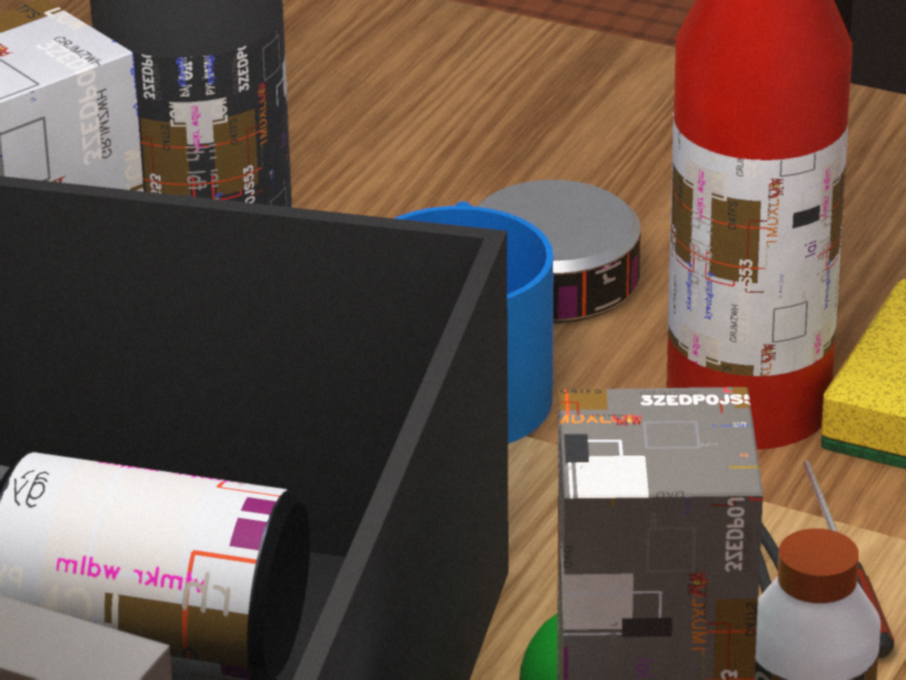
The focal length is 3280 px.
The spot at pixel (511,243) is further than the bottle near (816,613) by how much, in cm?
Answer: Around 28 cm.
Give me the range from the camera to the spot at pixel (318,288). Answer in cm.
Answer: Around 134 cm.
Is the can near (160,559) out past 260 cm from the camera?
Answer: Nope.
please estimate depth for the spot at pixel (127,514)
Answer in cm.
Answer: Around 121 cm.
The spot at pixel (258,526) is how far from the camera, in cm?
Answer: Around 120 cm.
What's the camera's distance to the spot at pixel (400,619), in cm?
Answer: Around 119 cm.
